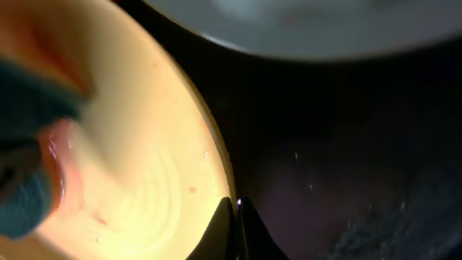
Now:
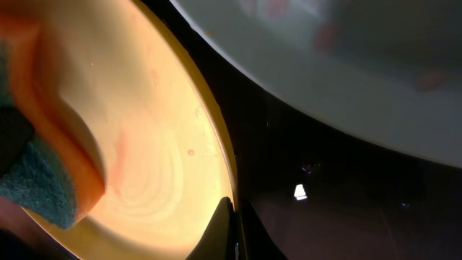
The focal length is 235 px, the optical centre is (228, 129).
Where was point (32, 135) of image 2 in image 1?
moved
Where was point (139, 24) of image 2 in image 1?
moved
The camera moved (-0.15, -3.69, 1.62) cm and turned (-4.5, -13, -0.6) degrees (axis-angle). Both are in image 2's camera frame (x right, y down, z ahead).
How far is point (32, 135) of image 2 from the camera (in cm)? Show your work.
In image 1: it moved, so can't triangulate
Depth by eye: about 11.2 cm
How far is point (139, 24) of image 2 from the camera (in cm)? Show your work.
In image 1: it moved, so can't triangulate
Depth by eye: about 8.6 cm
